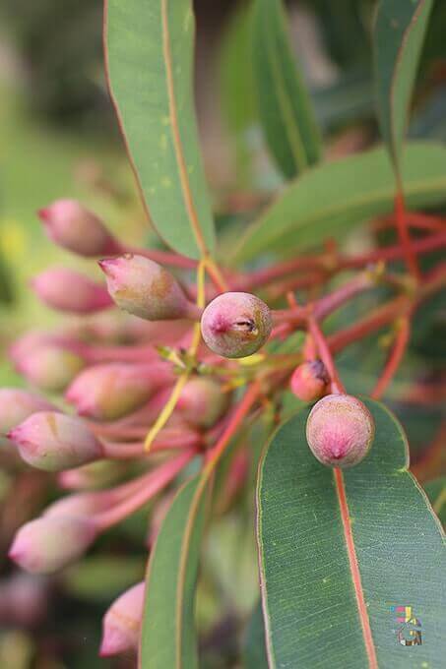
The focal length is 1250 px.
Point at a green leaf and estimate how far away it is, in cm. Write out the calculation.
Pixel: (174, 584)
Edge pixels: (162, 667), (190, 480)
Span in pixels = sqrt((190 - 162)^2 + (667 - 480)^2) = 189 px
Actual span ≈ 3.0 cm
Depth = focal length * actual span / span in pixels = 1250 * 3.0 / 189 = 19.8 cm
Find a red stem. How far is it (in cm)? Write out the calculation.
Pixel: (393, 358)
Edge pixels: (376, 398), (409, 319)
Span in pixels = sqrt((409 - 376)^2 + (398 - 319)^2) = 86 px
Actual span ≈ 1.5 cm
Depth = focal length * actual span / span in pixels = 1250 * 1.5 / 86 = 21.8 cm
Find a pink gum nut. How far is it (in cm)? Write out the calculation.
Pixel: (116, 389)
Edge pixels: (67, 400), (172, 374)
Span in pixels = sqrt((172 - 67)^2 + (400 - 374)^2) = 108 px
Actual span ≈ 1.8 cm
Depth = focal length * actual span / span in pixels = 1250 * 1.8 / 108 = 20.8 cm
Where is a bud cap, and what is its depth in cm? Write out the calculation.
Pixel: (340, 430)
Edge pixels: (339, 395), (341, 467)
Span in pixels = sqrt((341 - 339)^2 + (467 - 395)^2) = 72 px
Actual span ≈ 1.0 cm
Depth = focal length * actual span / span in pixels = 1250 * 1.0 / 72 = 17.4 cm
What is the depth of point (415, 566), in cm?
17.2
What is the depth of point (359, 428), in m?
0.171
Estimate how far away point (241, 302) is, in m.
0.171
